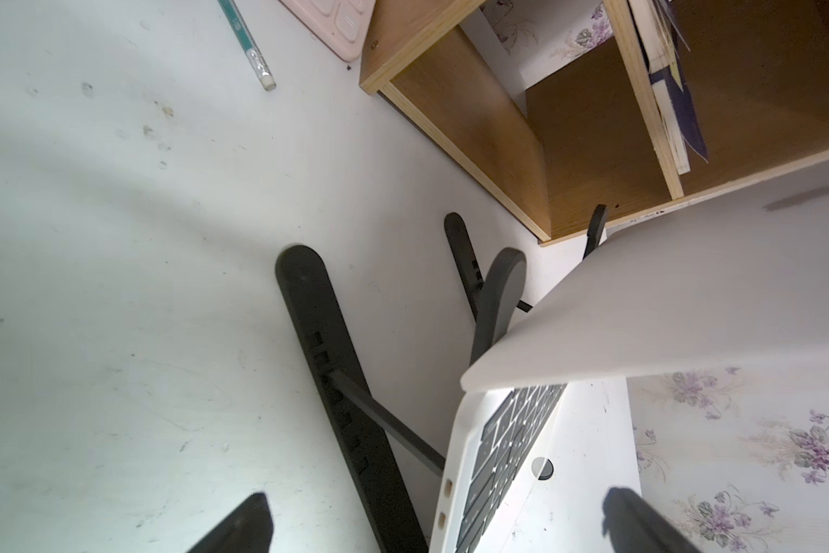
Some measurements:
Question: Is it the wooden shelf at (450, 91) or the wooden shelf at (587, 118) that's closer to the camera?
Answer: wooden shelf at (450, 91)

